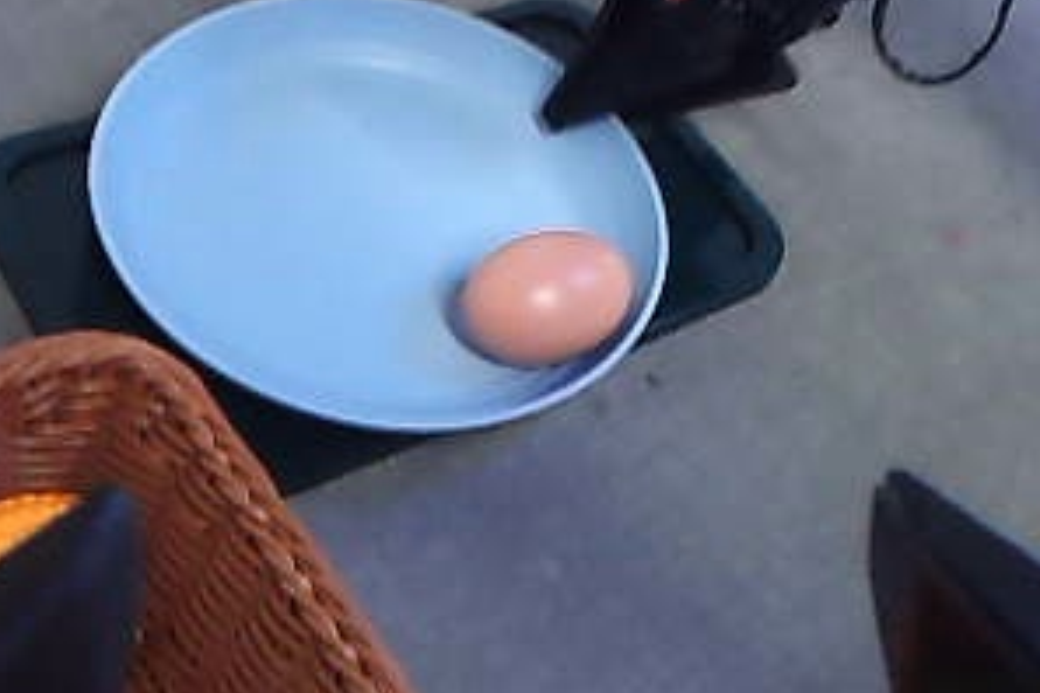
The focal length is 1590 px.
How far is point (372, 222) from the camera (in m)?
0.581
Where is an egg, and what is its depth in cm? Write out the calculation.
Pixel: (548, 295)
Opposite edges: (456, 299), (632, 299)
Apparent size = 632 - 456 = 176 px
True size ≈ 6.0 cm
Depth = focal length * true size / apparent size = 1590 * 6.0 / 176 = 54.2 cm
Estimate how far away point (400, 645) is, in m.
0.472
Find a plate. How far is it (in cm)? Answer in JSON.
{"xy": [309, 159], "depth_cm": 59.4}
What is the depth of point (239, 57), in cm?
60.4
